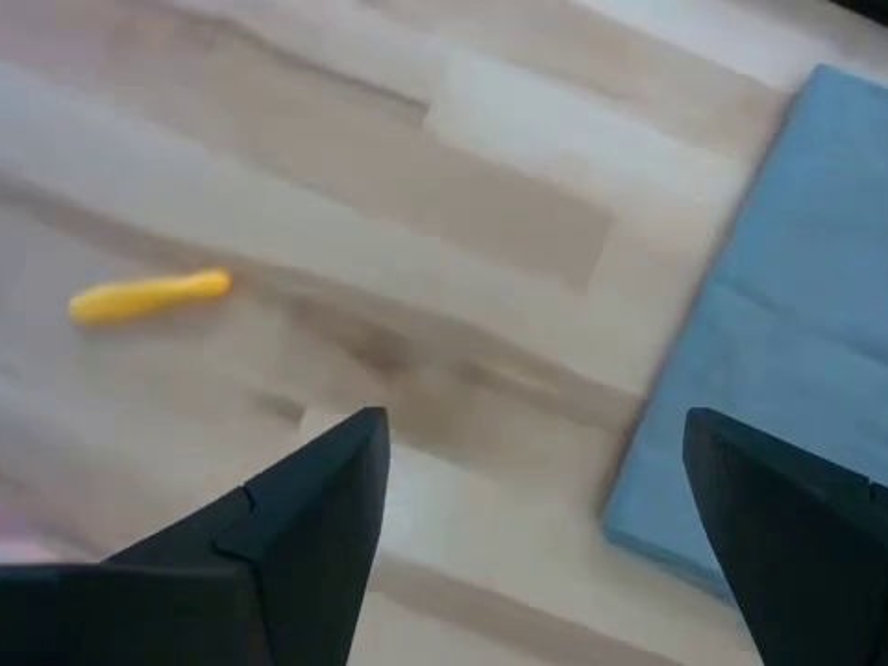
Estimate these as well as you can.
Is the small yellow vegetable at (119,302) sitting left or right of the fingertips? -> Left
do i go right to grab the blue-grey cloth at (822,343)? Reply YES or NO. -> YES
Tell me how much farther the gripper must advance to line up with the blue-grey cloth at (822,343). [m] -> ~0.155 m
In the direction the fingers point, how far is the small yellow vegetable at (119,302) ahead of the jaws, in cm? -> ~14.2 cm
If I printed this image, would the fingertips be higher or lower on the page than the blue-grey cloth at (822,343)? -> Lower
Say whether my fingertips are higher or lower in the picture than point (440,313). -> Lower
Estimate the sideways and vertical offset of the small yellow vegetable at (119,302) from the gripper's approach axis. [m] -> Left: 0.169 m and down: 0.021 m
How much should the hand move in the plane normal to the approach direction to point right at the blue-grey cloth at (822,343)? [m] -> Right: 0.134 m and down: 0.044 m
